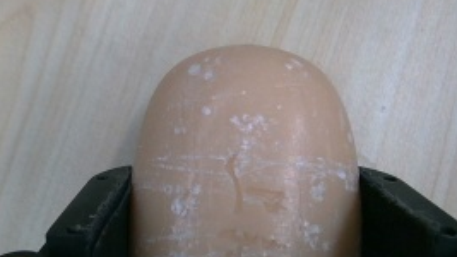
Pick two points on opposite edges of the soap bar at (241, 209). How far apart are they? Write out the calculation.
Physical span ~ 5.1 cm
Edges: (132, 209), (358, 209)
Span in pixels = 358 - 132 = 226 px
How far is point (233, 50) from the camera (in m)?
0.088
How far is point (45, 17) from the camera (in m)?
0.129
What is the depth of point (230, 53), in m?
0.087
